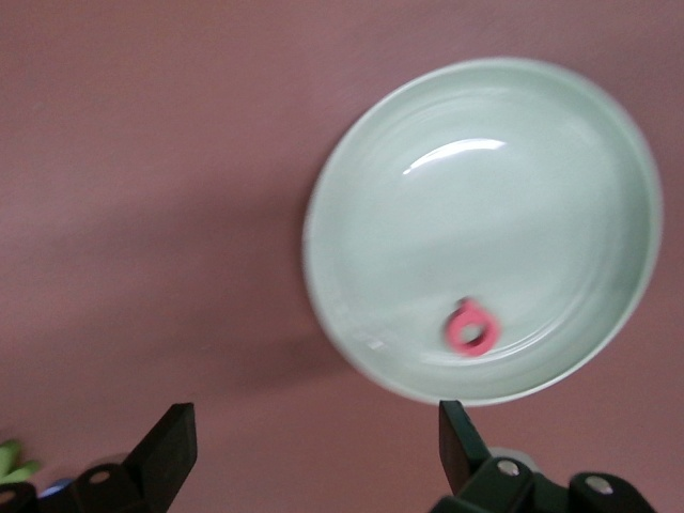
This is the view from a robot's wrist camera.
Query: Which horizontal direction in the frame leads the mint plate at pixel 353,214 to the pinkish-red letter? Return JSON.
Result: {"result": "right"}
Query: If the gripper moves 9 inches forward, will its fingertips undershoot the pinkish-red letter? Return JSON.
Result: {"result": false}
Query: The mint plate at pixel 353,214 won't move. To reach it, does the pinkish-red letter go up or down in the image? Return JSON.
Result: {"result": "up"}
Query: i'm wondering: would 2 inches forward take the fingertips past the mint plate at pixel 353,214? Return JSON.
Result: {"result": false}
